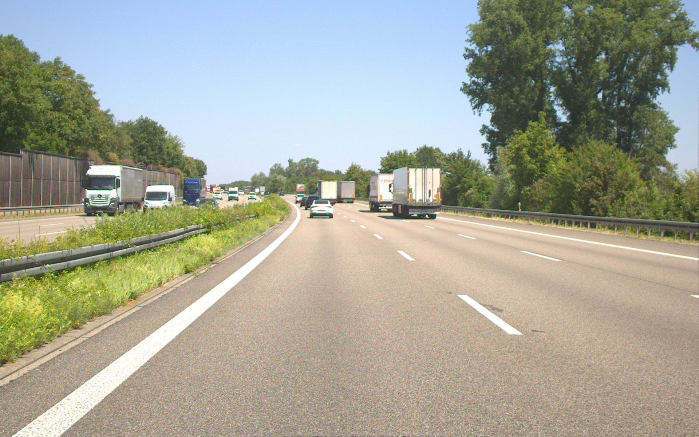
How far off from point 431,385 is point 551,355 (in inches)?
95.6

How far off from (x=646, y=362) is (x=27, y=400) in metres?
5.76

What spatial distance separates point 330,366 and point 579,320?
17.9ft

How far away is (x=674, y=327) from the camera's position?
49.2ft

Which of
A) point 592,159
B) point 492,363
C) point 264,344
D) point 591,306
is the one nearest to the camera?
point 492,363

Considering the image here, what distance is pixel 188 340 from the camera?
44.2ft

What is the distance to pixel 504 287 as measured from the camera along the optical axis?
21.6 metres

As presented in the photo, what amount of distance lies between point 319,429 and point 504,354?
443 cm

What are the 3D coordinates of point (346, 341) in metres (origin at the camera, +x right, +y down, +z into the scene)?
(-0.01, 1.37, 13.50)

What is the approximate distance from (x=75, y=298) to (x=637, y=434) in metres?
8.56

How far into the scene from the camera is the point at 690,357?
481 inches

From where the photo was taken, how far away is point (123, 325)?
49.2 feet

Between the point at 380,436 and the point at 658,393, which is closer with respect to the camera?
the point at 380,436

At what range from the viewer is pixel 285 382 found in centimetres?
1047

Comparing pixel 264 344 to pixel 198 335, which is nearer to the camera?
pixel 264 344

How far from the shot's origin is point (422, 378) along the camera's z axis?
35.3ft

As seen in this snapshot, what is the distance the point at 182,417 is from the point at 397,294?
11.3 metres

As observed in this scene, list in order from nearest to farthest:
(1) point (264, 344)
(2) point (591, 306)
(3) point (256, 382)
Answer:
(3) point (256, 382), (1) point (264, 344), (2) point (591, 306)

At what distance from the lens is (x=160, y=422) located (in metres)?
8.74

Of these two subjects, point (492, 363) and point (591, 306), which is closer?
point (492, 363)

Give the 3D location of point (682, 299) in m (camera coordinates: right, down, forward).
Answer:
(5.19, 1.32, 19.31)

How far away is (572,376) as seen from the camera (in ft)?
35.7

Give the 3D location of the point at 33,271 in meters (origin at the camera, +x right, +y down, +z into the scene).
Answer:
(-4.43, 0.80, 17.65)
